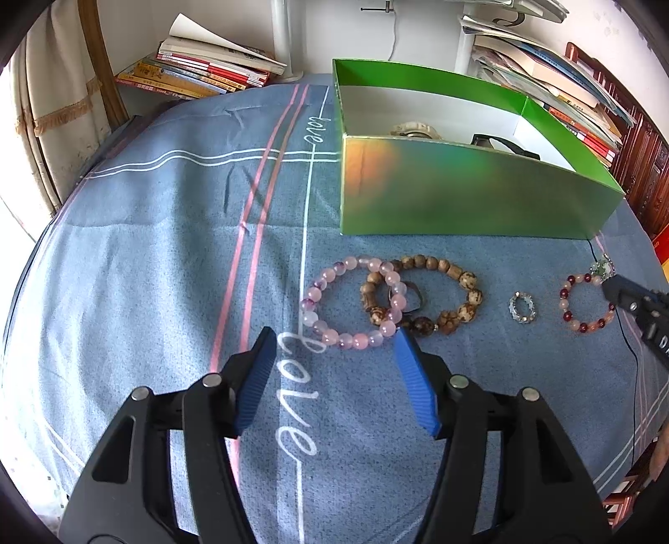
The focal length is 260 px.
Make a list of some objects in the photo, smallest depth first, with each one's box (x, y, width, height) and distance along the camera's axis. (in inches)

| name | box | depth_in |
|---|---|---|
| green box | [333, 59, 291, 180] | 4.7 |
| brown wooden bead bracelet | [360, 254, 123, 82] | 5.1 |
| pink bead bracelet | [300, 256, 107, 94] | 5.1 |
| book | [142, 54, 96, 40] | 11.6 |
| book | [157, 51, 111, 36] | 12.4 |

